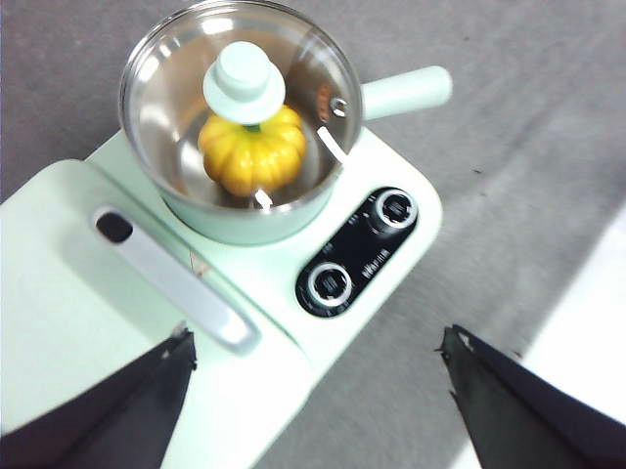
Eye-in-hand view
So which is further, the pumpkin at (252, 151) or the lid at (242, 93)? pumpkin
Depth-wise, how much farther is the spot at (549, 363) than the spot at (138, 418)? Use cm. 32.9
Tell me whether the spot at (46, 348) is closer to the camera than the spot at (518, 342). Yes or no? yes
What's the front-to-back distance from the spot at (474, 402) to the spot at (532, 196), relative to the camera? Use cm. 36.4
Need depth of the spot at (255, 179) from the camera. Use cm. 32.6
